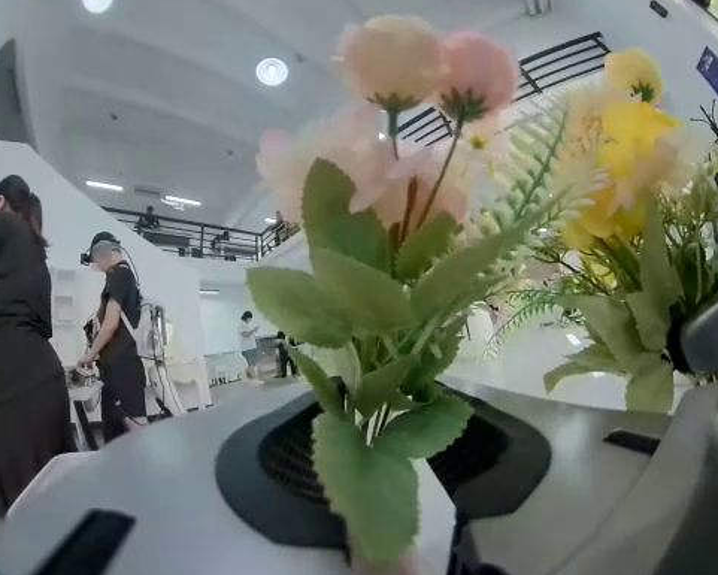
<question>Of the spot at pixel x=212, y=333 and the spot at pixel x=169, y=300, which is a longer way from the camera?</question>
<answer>The farther one is the spot at pixel x=212, y=333.</answer>
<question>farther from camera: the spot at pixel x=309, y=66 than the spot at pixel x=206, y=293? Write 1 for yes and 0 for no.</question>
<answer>0</answer>
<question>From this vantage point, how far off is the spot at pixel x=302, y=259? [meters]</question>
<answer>Depth: 4.56 meters.</answer>
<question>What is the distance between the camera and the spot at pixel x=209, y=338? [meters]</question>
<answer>4.76 meters or so.</answer>
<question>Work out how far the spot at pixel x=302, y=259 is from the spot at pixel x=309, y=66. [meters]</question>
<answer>roughly 3.99 meters</answer>
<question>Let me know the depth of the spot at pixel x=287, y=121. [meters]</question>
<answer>The depth is 4.40 meters.</answer>
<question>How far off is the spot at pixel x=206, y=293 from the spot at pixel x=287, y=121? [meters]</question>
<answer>My estimate is 4.48 meters.</answer>
